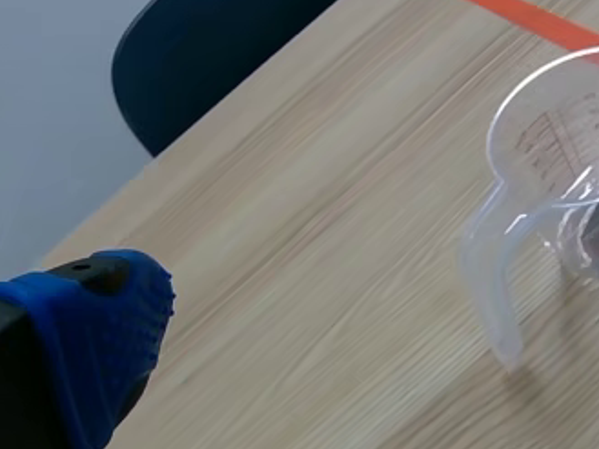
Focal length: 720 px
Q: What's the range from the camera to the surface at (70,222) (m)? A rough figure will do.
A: 0.92 m
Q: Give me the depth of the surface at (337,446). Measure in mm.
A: 375 mm
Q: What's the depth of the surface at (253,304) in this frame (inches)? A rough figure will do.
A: 19 in
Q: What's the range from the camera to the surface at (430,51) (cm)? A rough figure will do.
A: 53 cm
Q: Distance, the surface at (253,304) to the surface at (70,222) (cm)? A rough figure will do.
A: 51 cm
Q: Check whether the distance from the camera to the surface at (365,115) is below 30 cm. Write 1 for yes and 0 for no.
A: 0
